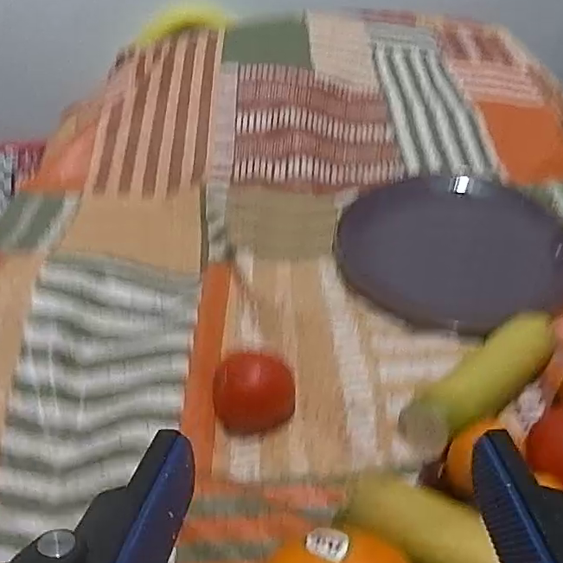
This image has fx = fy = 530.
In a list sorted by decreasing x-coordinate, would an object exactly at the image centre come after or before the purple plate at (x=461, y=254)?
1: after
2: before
1
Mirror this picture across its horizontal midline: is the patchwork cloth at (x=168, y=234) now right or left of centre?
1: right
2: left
2
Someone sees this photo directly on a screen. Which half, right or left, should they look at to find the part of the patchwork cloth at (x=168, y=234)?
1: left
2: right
1
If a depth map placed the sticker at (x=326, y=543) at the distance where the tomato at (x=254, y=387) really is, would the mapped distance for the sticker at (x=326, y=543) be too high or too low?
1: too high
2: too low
1
